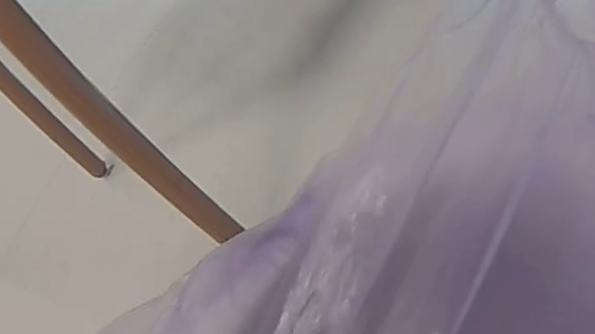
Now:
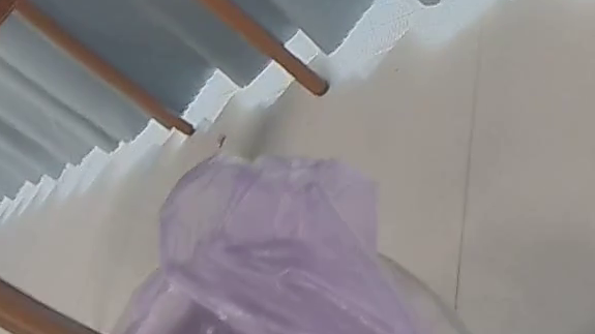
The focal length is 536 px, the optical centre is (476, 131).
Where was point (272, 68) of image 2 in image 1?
out of view
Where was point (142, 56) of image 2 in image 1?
out of view
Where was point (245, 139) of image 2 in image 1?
out of view
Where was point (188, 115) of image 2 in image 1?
out of view
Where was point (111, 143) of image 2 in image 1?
out of view
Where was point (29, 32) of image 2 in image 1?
out of view
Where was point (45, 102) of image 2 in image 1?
out of view
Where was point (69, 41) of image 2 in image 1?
out of view
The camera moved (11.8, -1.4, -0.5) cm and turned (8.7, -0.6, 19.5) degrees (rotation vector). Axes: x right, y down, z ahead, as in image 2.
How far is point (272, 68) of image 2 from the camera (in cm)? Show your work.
In image 1: out of view, so can't triangulate
Estimated depth ≈ 88.9 cm
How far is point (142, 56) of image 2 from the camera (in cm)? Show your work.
In image 1: out of view, so can't triangulate
Estimated depth ≈ 82.8 cm
